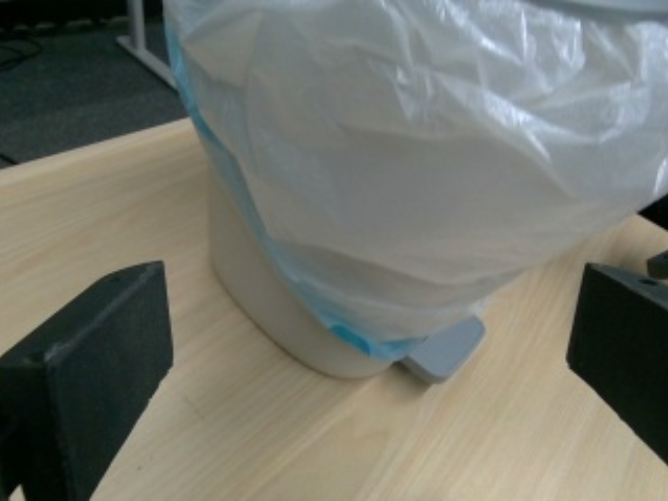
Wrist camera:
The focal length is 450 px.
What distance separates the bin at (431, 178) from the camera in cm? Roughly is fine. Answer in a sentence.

The bin at (431, 178) has a depth from the camera of 15 cm.

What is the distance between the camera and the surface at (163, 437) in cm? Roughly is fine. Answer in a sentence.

The surface at (163, 437) has a depth from the camera of 25 cm.

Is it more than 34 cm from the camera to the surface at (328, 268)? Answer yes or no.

No

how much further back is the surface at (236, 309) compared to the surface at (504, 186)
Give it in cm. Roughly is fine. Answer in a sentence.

The depth of the surface at (236, 309) exceeds that of the surface at (504, 186) by 19 cm.

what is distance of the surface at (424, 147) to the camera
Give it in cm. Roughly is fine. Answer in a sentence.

In camera coordinates, the surface at (424, 147) has a depth of 14 cm.

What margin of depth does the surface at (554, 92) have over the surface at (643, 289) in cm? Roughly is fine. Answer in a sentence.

The surface at (554, 92) is more remote from the camera than the surface at (643, 289) by 4 cm.

